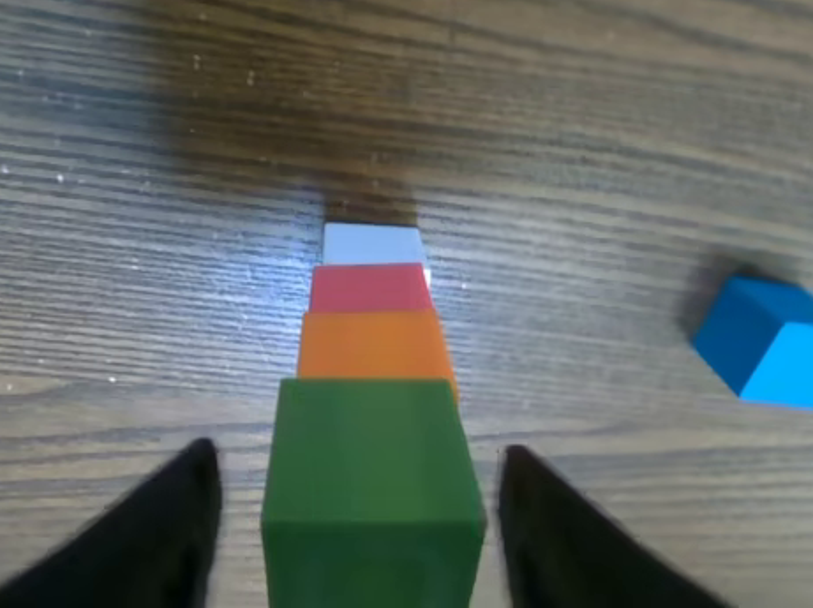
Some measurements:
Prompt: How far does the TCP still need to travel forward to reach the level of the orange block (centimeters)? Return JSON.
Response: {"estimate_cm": 1.5}

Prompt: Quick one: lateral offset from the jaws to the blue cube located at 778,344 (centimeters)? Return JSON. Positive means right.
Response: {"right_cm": 10.6}

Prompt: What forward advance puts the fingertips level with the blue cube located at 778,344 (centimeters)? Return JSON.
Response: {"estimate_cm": 5.9}

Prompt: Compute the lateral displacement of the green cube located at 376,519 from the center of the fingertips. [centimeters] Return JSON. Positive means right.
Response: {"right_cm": 0.3}

